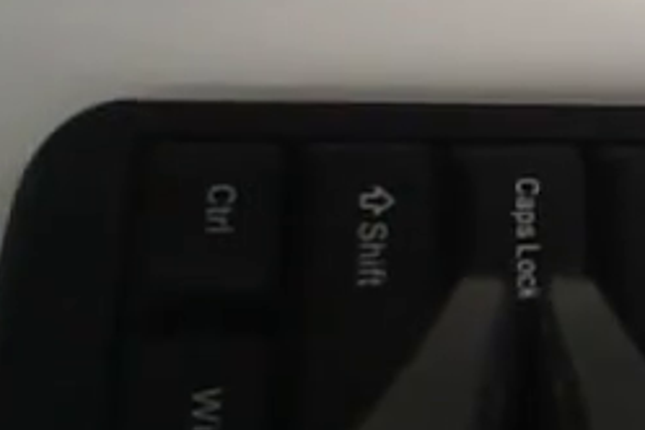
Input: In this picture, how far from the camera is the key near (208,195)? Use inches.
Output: 6.1 inches
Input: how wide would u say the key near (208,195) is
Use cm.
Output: 1.6 centimeters
